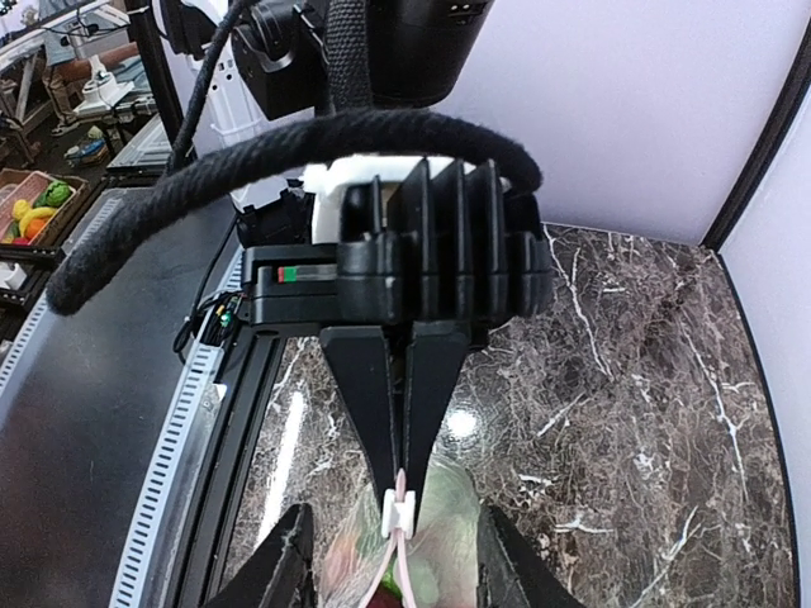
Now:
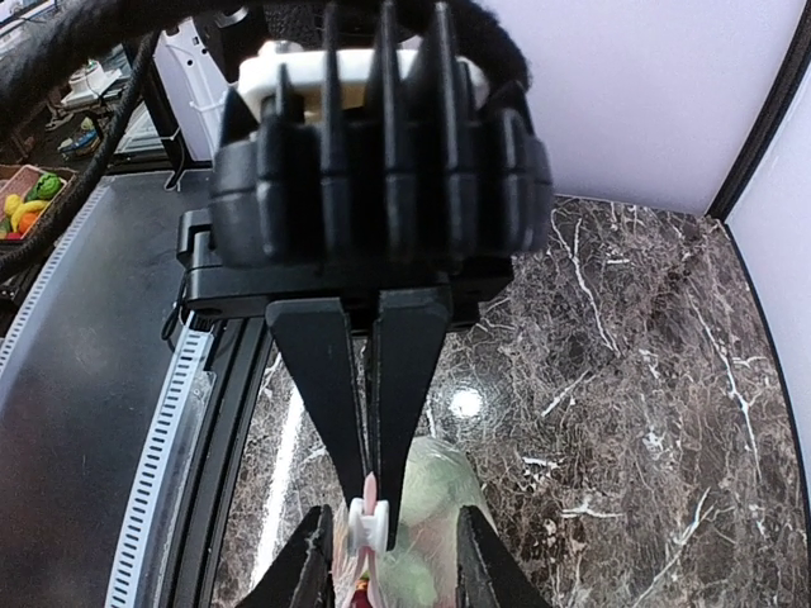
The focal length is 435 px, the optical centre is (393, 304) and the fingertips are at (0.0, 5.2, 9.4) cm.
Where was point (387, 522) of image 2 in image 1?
[413, 511]
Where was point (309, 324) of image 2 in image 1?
[356, 347]
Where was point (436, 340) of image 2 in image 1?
[457, 361]
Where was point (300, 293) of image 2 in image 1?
[353, 320]
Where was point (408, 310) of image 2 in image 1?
[436, 338]
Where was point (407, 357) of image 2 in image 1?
[433, 375]
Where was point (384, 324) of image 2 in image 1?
[416, 348]
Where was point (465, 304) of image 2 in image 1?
[477, 331]
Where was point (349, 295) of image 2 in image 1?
[388, 324]
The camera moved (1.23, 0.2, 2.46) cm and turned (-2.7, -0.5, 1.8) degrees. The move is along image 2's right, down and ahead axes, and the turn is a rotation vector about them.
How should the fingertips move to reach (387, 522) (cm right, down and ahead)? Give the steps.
Match in image 1: (413, 511)
Lens distortion: too large to triangulate
Depth ≈ 11.1 cm
Right of the camera ≈ -0.2 cm
Down from the camera ≈ 6.1 cm
Offset = (right, down, depth) - fingertips = (-0.2, 6.1, 11.1) - (0.0, 5.2, 9.4) = (-0.2, 0.9, 1.7) cm
Is that point where the fingertips would close? maybe
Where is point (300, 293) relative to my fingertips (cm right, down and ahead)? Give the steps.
Match in image 1: (353, 320)
Lens distortion: small
With the camera's turn undone = (353, 320) rotated by (2.7, 0.5, -1.8) degrees = (357, 301)
Shift in x = 357 - 300 = 57 px
Pixels from centre = 357 - 393 = -36 px
Depth = (focal length × move right - pixels from centre × move ahead) / shift = (435 × 1.23 - (-36) × 2.46) / 57 = (535.05 - (-88.56)) / 57 = 623.61 / 57 = 10.9 cm
Right of the camera = (x - centre x) × depth / focal length = (300 - 393) × 10.9 / 435 = -2.3 cm
Down from the camera = (y - centre y) × depth / focal length = (293 - 304) × 10.9 / 435 = -0.3 cm
Offset = (right, down, depth) - fingertips = (-2.3, -0.3, 10.9) - (0.0, 5.2, 9.4) = (-2.3, -5.5, 1.5) cm
Is that point where the fingertips would close? no
